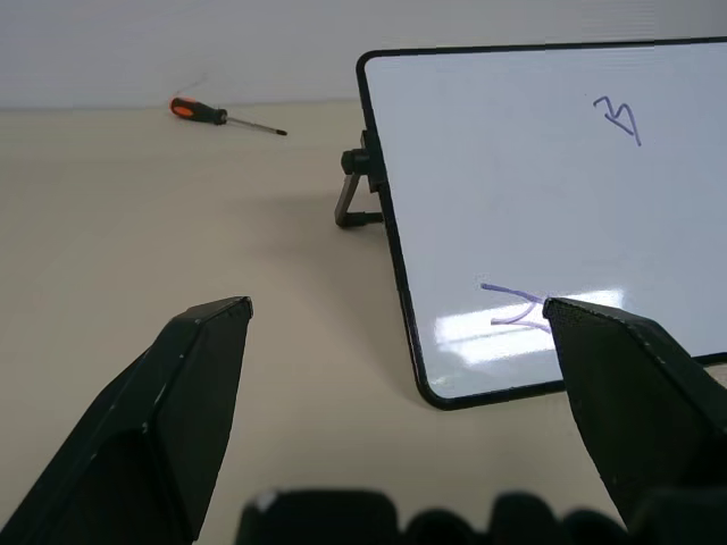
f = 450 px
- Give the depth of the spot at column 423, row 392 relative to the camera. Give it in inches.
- 7.9 in.
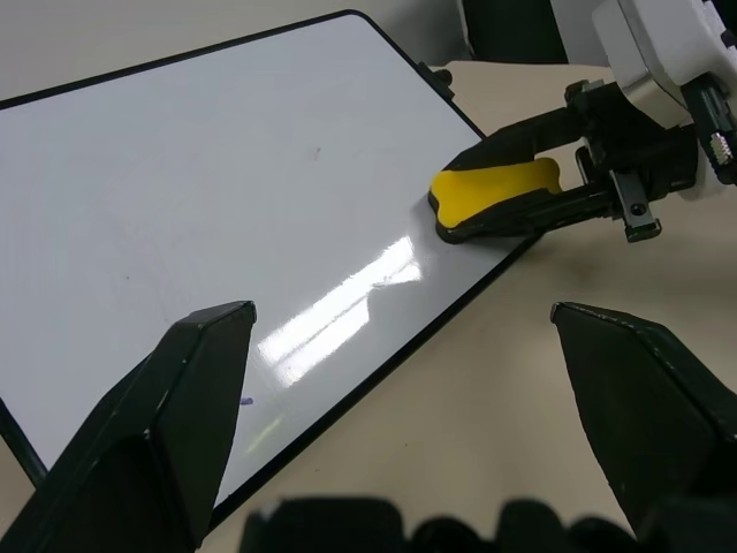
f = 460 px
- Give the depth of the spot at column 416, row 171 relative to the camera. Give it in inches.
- 9.9 in.
